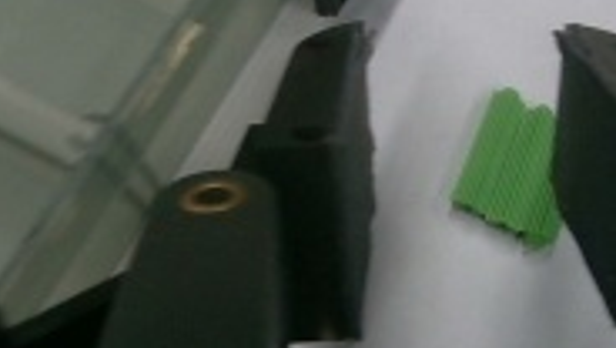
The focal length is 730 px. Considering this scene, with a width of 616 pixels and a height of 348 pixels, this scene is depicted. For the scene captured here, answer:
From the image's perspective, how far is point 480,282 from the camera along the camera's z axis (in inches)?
5.09

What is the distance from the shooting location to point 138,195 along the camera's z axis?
11.4 centimetres

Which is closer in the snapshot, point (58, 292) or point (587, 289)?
point (58, 292)

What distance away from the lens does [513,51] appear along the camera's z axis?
14.2 cm

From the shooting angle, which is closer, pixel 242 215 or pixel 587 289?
pixel 242 215

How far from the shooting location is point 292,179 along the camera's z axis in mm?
80

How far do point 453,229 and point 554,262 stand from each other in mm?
20

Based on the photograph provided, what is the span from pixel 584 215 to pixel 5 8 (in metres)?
0.111

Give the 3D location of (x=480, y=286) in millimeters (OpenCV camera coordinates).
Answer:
(31, 20, 129)

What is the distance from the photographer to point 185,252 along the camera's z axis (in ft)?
0.226

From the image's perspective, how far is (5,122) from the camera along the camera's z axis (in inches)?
4.99

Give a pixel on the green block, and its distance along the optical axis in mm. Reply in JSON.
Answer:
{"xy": [510, 165], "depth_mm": 131}

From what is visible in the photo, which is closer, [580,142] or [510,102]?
[580,142]

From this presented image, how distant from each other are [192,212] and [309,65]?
3.1cm

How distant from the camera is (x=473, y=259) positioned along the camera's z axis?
0.428ft

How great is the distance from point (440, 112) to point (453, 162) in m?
0.010

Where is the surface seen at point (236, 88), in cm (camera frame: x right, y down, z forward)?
(-1.3, -1.6, 13.9)

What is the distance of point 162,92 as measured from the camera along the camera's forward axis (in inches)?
3.89
